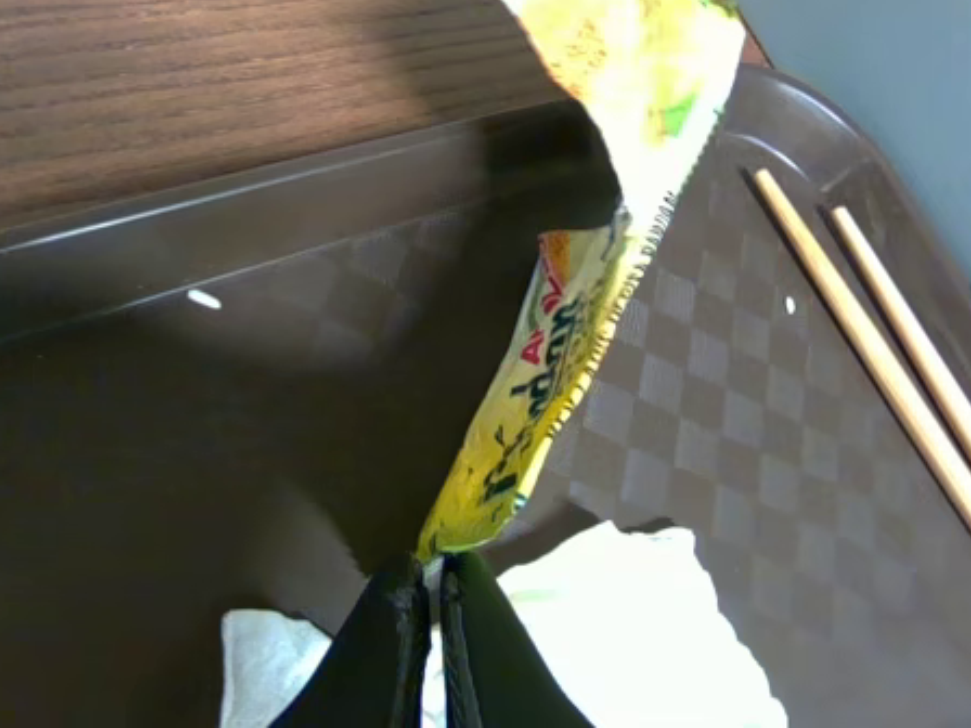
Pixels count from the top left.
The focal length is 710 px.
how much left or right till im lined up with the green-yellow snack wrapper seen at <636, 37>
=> 36 millimetres to the right.
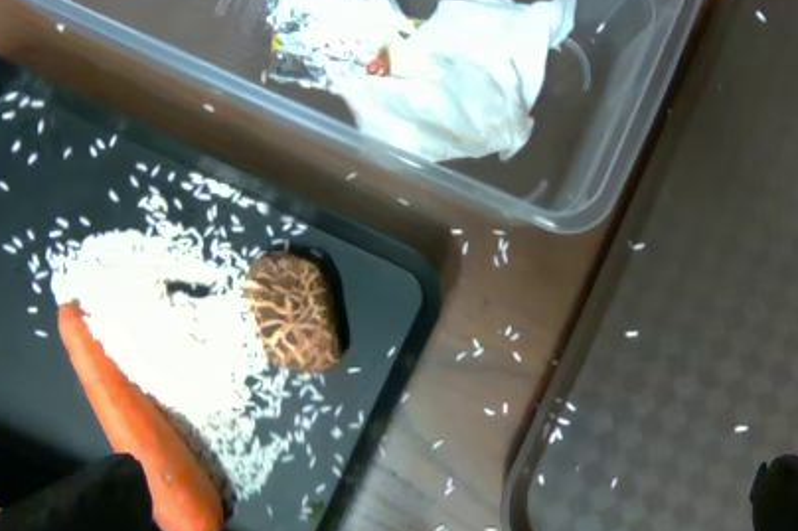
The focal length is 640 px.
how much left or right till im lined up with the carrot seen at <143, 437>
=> 153 millimetres to the left.
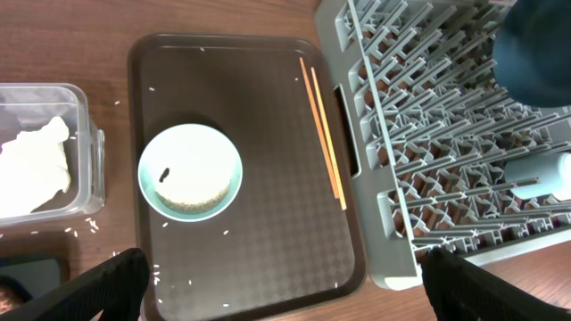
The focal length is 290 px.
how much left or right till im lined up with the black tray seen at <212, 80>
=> 113 millimetres to the left.
